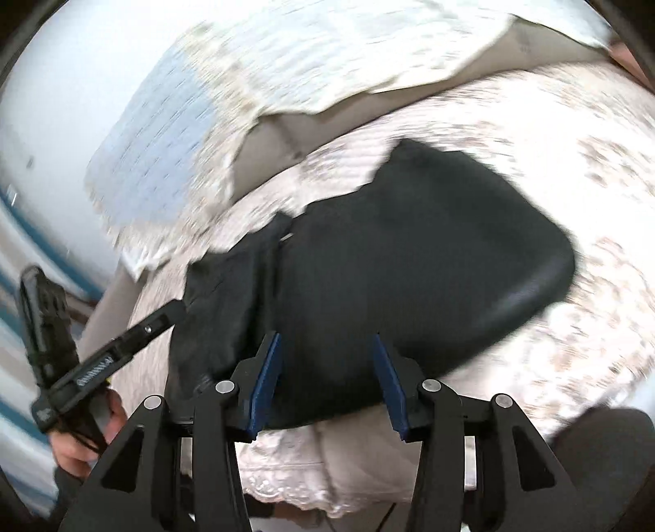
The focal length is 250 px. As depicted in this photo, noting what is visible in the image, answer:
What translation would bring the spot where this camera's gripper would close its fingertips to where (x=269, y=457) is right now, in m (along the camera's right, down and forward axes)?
(-0.048, 0.114, 0.034)

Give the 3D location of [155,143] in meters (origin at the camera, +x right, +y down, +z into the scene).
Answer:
(-0.463, -0.354, 0.493)

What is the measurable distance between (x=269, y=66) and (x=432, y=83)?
36.6 cm

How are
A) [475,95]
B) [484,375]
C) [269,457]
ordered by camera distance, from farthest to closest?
[475,95], [269,457], [484,375]

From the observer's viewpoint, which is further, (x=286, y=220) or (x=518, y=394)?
(x=286, y=220)

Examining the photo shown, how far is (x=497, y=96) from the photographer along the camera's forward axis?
292 millimetres

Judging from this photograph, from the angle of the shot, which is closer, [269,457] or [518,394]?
[518,394]

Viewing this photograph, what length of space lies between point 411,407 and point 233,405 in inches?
2.18

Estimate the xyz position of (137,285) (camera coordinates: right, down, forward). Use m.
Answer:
(-0.680, 0.041, 0.717)

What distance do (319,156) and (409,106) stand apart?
0.787ft

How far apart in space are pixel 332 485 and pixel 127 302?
87.6 centimetres

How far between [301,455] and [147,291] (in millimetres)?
745

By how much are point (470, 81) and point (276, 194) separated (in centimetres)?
53.9

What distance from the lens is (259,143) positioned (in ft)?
1.742

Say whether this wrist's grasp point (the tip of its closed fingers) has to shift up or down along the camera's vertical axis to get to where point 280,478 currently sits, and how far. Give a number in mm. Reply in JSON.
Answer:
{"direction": "down", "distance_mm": 123}

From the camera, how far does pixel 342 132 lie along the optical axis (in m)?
0.511

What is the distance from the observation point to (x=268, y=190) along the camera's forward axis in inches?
21.45

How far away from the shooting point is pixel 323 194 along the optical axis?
40.0cm

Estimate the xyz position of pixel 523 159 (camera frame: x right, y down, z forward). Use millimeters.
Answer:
(218, -128, 193)

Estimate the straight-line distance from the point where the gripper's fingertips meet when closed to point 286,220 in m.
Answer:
0.249

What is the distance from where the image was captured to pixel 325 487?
0.420ft

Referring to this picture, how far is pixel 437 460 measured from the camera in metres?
0.044

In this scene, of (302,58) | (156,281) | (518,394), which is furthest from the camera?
(156,281)

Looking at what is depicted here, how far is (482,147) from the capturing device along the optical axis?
0.791ft

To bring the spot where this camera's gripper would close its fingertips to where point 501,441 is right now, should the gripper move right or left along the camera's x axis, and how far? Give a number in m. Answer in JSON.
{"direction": "right", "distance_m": 0.047}

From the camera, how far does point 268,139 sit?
537 mm

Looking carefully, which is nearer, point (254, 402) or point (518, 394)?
point (254, 402)
